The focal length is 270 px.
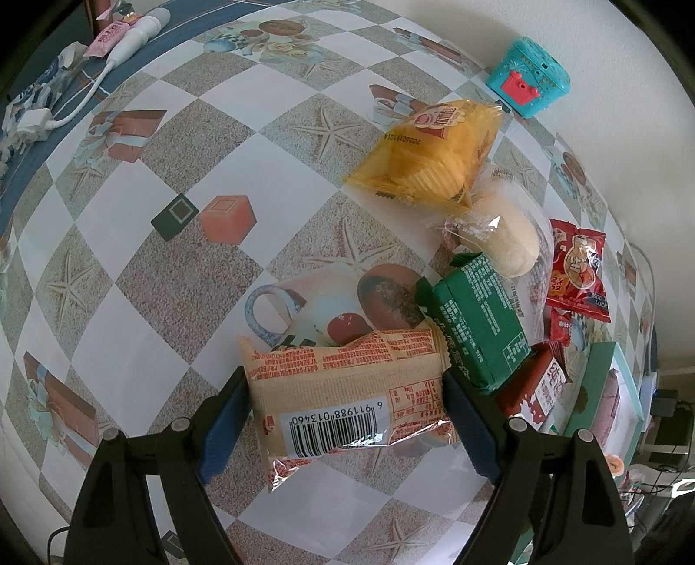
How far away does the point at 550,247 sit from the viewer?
0.12 metres

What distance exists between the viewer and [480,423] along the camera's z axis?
0.241ft

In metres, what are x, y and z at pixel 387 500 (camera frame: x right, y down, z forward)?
(0.024, 0.118, 0.122)

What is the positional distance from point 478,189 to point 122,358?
0.21m

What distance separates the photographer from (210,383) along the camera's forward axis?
0.11 metres

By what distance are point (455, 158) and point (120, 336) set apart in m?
0.19

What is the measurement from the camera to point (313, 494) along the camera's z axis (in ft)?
0.38

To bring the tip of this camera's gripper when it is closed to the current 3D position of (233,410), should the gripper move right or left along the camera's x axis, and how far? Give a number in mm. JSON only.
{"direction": "left", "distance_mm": 41}

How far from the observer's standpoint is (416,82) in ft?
0.58

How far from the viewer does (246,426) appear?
114 millimetres

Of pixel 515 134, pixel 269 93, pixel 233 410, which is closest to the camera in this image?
pixel 233 410

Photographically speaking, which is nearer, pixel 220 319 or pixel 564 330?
pixel 220 319

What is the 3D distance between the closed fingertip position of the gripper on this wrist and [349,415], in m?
0.04

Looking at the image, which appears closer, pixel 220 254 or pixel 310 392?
pixel 310 392

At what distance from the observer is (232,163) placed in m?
0.13

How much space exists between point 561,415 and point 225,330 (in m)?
0.27

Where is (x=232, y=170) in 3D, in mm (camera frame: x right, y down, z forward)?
(-65, -73, 129)

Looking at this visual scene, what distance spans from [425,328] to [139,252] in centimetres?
15.6

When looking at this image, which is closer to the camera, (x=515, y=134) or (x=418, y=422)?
(x=418, y=422)

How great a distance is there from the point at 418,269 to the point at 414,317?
0.089 ft

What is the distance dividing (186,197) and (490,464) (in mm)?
181

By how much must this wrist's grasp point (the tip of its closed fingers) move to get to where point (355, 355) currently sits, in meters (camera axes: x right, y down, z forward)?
(0.004, -0.012, -0.027)

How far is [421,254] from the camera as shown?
0.15 metres

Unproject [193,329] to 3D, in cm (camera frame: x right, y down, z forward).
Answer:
(-7.5, 1.5, 11.4)

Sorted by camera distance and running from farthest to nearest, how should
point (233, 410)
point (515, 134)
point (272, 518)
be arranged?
point (515, 134) → point (272, 518) → point (233, 410)

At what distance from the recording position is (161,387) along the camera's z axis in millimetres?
106

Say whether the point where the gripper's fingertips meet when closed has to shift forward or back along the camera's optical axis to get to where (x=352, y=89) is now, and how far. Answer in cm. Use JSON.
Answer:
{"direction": "forward", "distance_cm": 2.8}
